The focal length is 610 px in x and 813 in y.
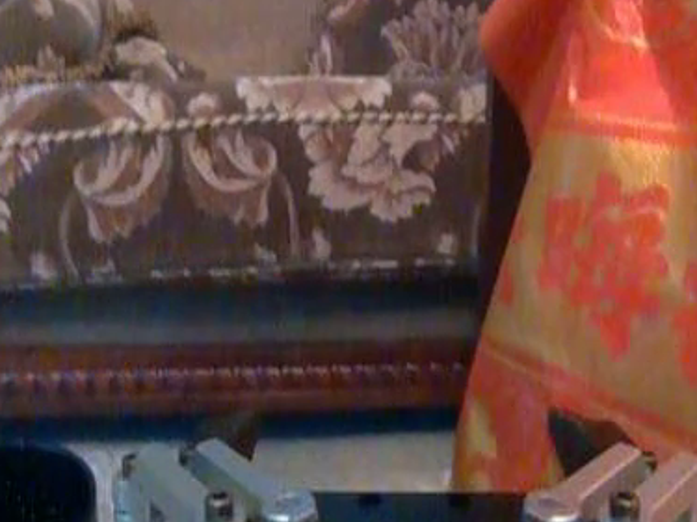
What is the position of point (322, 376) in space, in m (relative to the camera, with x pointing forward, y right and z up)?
(0.995, -0.042, -0.140)

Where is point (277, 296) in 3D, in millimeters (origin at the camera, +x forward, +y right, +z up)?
(981, -113, -42)

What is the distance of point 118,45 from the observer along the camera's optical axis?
1456 mm

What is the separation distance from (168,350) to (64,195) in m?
0.25

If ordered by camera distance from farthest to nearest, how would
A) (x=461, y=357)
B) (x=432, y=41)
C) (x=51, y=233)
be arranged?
(x=432, y=41) > (x=461, y=357) > (x=51, y=233)

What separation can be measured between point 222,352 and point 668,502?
2.993ft

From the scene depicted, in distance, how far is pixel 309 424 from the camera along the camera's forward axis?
108.2 centimetres

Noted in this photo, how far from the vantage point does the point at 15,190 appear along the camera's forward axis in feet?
2.80

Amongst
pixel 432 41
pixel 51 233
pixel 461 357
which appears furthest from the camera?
pixel 432 41

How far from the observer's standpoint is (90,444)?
1028 mm

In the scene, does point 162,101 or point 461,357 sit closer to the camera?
point 162,101

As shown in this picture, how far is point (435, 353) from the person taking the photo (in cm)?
101.0

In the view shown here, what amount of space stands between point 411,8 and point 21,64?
855mm

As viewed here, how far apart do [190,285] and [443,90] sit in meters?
0.44

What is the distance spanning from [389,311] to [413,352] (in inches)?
2.66

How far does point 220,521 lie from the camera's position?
0.433 feet

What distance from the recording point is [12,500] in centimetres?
55.8

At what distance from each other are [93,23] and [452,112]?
0.73m

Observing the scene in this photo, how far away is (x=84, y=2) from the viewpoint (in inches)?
45.94

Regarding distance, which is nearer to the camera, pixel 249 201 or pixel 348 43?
pixel 249 201

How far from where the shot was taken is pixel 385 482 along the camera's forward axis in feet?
3.10

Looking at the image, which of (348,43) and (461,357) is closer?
(461,357)

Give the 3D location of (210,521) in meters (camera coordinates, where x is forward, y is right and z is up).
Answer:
(0.132, -0.029, -0.042)
